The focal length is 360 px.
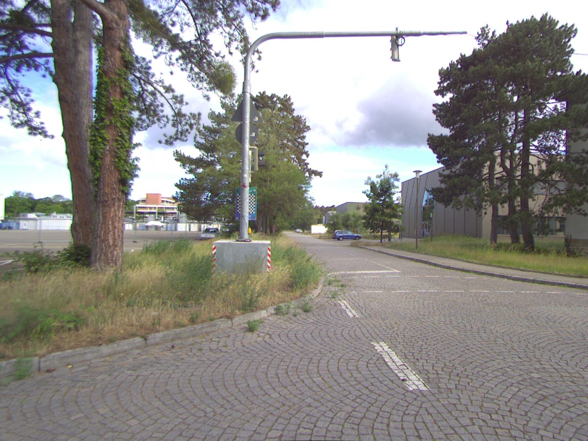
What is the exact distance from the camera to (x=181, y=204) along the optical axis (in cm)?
4352

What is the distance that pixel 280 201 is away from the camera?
124 ft

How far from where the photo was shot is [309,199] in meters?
37.4

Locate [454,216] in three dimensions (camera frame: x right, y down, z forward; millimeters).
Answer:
(20710, -517, 45423)

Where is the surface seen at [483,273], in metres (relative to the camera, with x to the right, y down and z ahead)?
(7.22, 1.94, 13.33)

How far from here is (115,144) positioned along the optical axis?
8.82 m

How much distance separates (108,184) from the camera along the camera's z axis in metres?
8.81

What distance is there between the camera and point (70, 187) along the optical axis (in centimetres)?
966

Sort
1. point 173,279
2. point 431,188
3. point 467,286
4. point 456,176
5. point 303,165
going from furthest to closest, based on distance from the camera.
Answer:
point 303,165 → point 431,188 → point 456,176 → point 467,286 → point 173,279

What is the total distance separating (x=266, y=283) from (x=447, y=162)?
25775 mm

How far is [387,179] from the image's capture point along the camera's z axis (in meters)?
35.6

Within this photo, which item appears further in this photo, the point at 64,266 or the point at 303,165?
the point at 303,165

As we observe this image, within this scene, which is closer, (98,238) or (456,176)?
(98,238)

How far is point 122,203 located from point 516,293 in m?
9.80

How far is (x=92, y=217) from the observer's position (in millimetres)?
9079

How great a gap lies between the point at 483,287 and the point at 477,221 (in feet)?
113

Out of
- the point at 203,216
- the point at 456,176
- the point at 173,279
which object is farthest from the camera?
the point at 203,216

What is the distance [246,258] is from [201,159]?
40.9 m

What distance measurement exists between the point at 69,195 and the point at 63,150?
44.4 inches

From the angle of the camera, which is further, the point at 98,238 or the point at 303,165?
the point at 303,165

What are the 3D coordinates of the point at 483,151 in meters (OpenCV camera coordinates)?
(12.60, -4.41, 23.19)

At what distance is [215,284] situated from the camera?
24.9ft

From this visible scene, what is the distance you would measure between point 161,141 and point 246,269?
9989mm
